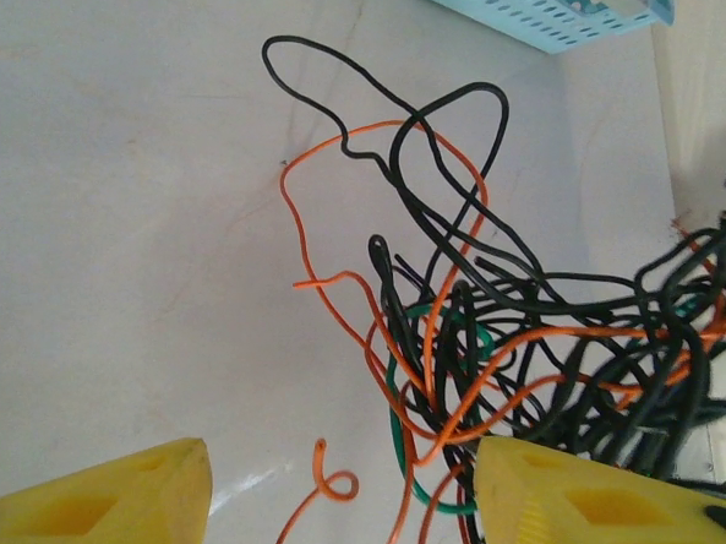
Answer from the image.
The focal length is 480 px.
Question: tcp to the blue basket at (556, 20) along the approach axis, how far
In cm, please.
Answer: Estimated 28.7 cm.

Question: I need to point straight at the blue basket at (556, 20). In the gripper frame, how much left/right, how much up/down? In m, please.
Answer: Go 0.141 m to the right and 0.091 m up.

